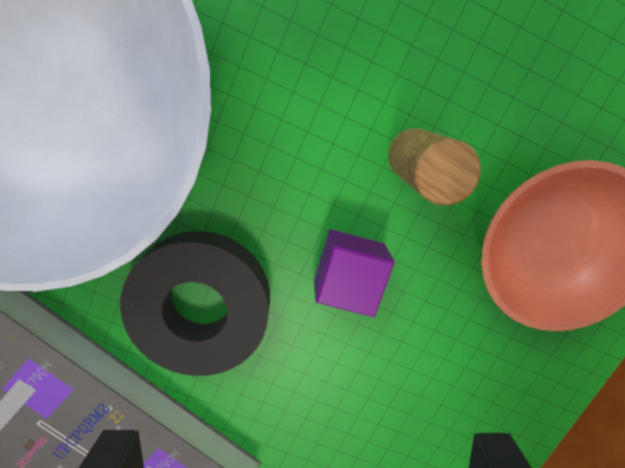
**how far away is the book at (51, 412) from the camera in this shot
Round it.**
9 in.

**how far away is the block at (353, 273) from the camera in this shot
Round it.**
8 in.

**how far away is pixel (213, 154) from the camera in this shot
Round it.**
9 in.

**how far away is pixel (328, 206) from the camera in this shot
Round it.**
9 in.

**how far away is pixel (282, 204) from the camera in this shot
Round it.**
9 in.

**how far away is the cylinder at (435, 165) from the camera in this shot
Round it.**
7 in.

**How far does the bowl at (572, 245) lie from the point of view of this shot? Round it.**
9 in.

